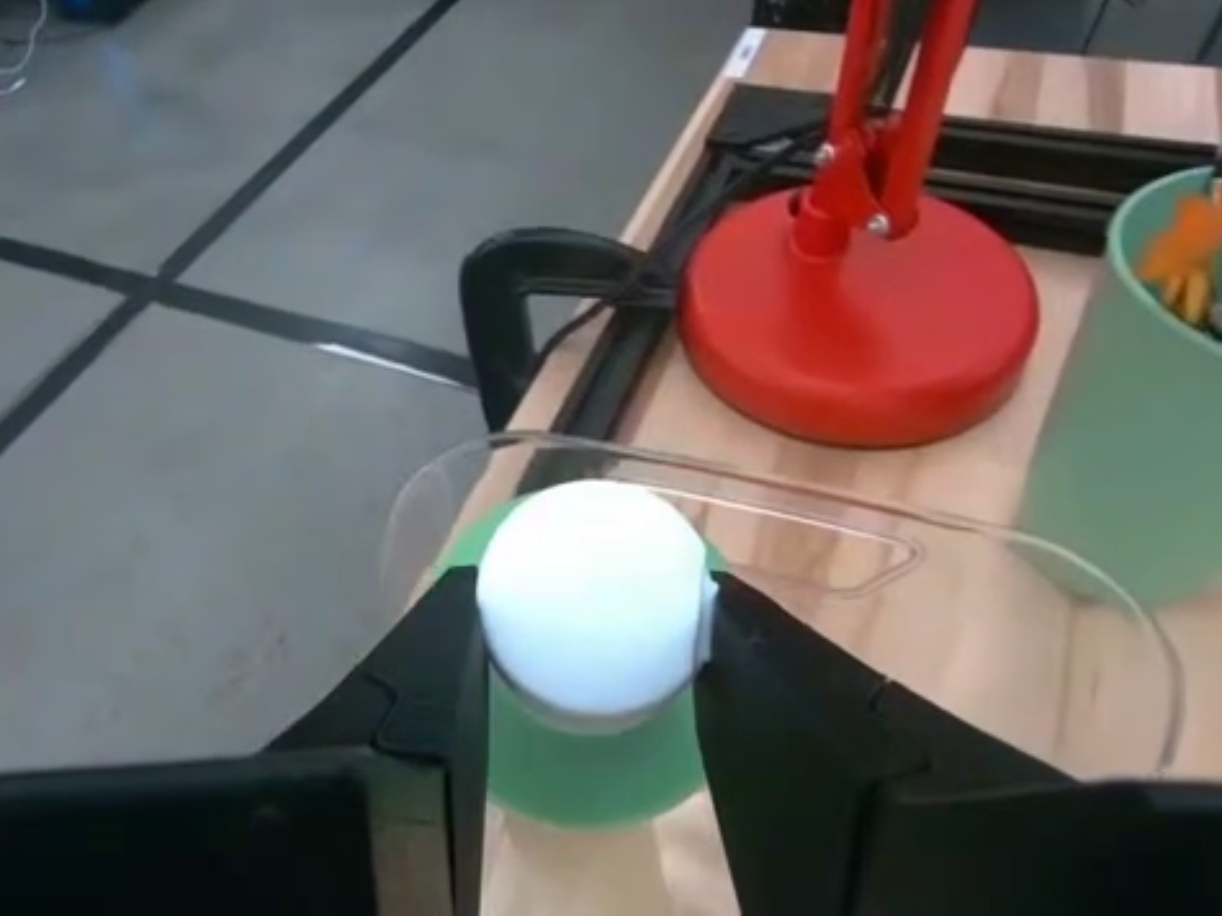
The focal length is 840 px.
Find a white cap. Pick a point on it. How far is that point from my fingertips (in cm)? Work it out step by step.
Where the fingertips would meet: at (621, 607), depth ≈ 11.0 cm
White cap: at (598, 585), depth ≈ 9.3 cm
Ahead = object depth − fingertip depth = 9.3 − 11.0 = -1.7 cm
Right of the fingertips ≈ -0.4 cm
Down from the fingertips ≈ -0.5 cm
Distance = √(ahead² + right² + down²) = √((-1.7)² + (-0.4)² + (-0.5)²) = 1.8 cm
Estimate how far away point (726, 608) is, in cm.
9.2
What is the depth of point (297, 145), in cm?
215.5
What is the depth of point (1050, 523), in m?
0.27
